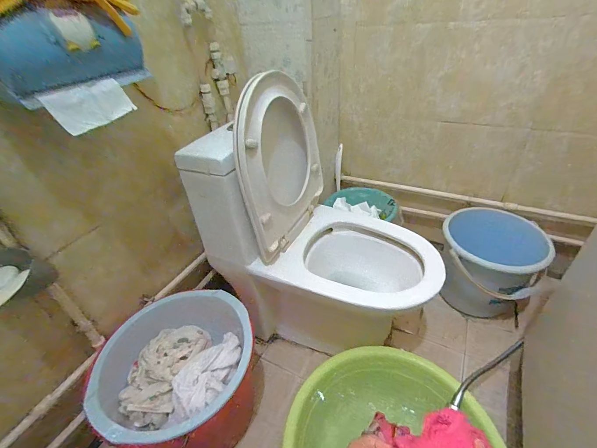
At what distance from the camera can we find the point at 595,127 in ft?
2.994

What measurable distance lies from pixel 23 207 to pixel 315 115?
86.6 centimetres

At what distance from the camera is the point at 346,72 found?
1.149 metres

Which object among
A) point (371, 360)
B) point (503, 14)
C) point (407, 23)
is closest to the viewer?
point (371, 360)

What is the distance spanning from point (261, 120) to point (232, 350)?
1.892 ft

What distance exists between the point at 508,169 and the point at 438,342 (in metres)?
0.671

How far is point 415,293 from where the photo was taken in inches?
29.78

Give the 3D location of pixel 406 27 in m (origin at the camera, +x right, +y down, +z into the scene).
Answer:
(0.369, -0.670, 1.018)

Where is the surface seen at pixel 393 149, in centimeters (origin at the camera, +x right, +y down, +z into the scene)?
(40.3, -31.5, 126.6)

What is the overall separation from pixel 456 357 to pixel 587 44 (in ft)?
3.286

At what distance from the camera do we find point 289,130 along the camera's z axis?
81.4 centimetres

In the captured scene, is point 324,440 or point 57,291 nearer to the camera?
point 57,291

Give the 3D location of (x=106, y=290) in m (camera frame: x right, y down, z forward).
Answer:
(-0.491, 0.171, 0.761)

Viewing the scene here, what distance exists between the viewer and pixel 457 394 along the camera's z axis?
2.329 ft

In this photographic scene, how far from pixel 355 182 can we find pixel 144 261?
0.928 meters

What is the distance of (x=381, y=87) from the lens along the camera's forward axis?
1159mm

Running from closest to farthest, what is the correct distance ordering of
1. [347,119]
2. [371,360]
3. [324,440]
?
[324,440] → [371,360] → [347,119]

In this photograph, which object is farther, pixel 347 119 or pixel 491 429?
pixel 347 119

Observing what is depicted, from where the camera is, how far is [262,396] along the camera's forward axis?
92.4 centimetres

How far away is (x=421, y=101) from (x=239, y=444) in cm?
128.5

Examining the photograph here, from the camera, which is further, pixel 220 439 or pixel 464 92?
pixel 464 92

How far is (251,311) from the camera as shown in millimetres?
1015

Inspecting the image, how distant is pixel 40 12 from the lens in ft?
1.474
